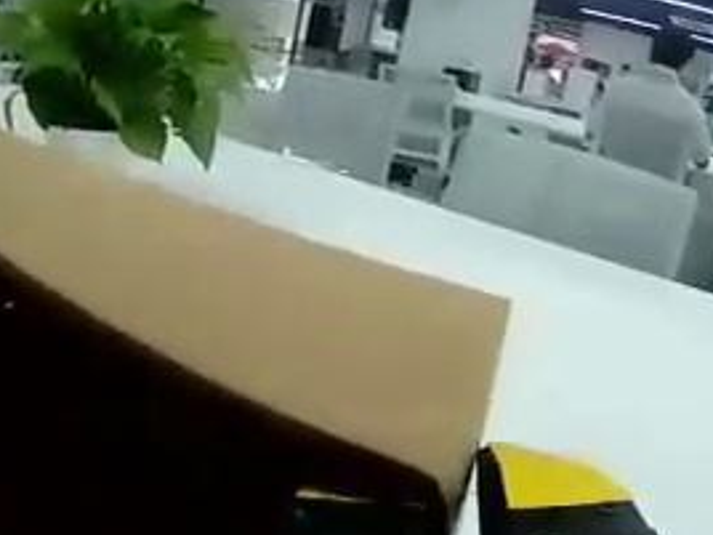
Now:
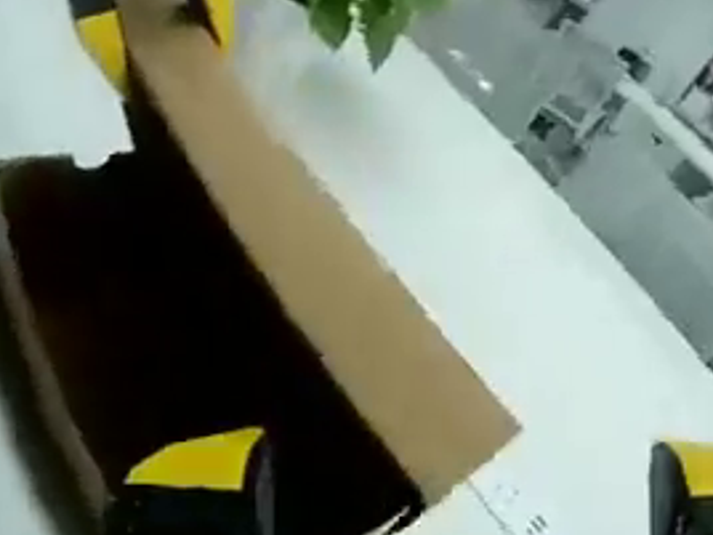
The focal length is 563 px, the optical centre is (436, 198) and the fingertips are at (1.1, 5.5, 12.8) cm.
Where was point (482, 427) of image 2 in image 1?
[467, 331]
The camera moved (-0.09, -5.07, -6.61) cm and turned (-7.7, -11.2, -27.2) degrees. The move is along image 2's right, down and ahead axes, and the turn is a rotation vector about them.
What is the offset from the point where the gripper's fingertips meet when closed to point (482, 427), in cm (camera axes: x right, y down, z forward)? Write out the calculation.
In image 1: (467, 331)
Lens distortion: too large to triangulate
Depth by eye ≈ 16.4 cm
Right of the camera ≈ 1.4 cm
Down from the camera ≈ 7.1 cm
From the fingertips = (right, down, depth) - fingertips = (1.4, 7.1, 16.4) - (1.1, 5.5, 12.8) = (0.3, 1.6, 3.6) cm
Is that point where the fingertips would close? no
